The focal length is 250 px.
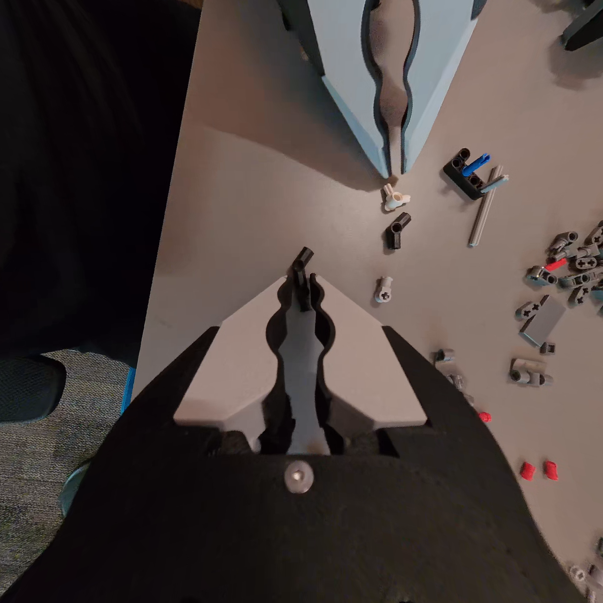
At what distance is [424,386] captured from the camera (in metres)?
0.072

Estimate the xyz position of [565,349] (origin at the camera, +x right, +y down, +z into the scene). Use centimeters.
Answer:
(18.1, 3.3, 17.4)

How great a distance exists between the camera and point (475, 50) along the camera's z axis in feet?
0.555

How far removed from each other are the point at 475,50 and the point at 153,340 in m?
0.280

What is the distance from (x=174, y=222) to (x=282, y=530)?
0.157 m

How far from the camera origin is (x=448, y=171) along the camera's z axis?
0.164 metres

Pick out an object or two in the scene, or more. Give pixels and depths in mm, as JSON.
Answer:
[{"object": "grey tabletop", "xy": [248, 209], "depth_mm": 155}, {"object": "pin", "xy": [301, 280], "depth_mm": 155}]

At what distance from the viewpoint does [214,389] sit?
0.071 metres

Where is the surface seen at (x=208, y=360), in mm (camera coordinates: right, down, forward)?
(-29, 19, 80)

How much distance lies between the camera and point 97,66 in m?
0.166

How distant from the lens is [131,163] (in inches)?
7.31

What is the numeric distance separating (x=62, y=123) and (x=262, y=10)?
0.139 m

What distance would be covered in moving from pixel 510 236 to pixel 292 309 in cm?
15.6

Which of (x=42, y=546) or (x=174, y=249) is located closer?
(x=174, y=249)

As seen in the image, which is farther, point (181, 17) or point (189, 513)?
point (181, 17)

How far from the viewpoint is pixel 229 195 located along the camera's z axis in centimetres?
15.4

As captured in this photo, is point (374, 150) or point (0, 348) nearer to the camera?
point (374, 150)

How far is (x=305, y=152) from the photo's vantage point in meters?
0.159
